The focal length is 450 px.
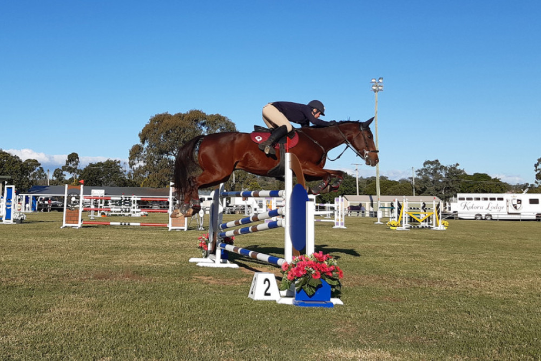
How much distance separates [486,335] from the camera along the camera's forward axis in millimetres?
3387

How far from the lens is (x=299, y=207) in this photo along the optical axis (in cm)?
478

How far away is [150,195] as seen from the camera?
58844 millimetres

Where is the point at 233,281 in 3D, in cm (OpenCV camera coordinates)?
(-48, 129, 574)

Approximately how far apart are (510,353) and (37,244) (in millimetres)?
9544

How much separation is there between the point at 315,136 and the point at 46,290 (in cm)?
404

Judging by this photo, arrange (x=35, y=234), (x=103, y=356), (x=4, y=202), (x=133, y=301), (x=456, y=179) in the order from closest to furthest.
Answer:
(x=103, y=356)
(x=133, y=301)
(x=35, y=234)
(x=4, y=202)
(x=456, y=179)

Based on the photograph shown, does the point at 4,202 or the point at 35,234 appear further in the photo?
the point at 4,202

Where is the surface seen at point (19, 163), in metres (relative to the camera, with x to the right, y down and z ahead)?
(-31.61, -2.18, 56.28)

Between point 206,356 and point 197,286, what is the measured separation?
8.09ft

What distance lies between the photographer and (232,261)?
306 inches

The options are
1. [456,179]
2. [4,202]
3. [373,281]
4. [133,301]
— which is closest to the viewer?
[133,301]

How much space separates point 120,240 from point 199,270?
5716mm

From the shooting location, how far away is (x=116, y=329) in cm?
328

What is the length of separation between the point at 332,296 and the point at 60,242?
8.04 metres

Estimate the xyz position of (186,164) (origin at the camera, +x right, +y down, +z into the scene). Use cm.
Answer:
(-125, -24, 668)

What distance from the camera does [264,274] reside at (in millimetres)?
4645

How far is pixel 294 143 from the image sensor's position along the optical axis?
251 inches

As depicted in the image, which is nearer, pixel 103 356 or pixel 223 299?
pixel 103 356

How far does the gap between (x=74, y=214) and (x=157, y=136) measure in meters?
35.7

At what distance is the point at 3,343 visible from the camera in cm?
288

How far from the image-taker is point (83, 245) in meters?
9.68

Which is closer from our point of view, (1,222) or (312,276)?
(312,276)
